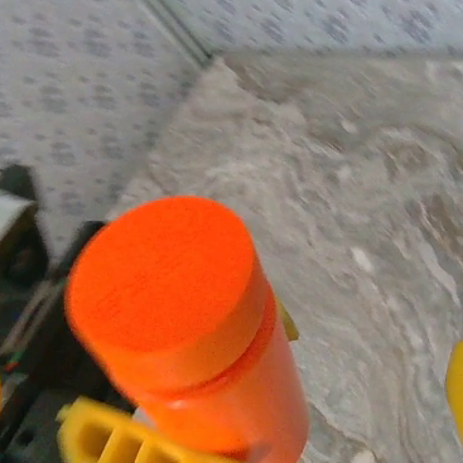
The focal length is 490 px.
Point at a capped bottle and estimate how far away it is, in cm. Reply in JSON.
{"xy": [189, 318], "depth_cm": 11.2}
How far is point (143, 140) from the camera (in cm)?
88.9
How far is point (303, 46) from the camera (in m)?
0.734
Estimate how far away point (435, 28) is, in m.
0.555
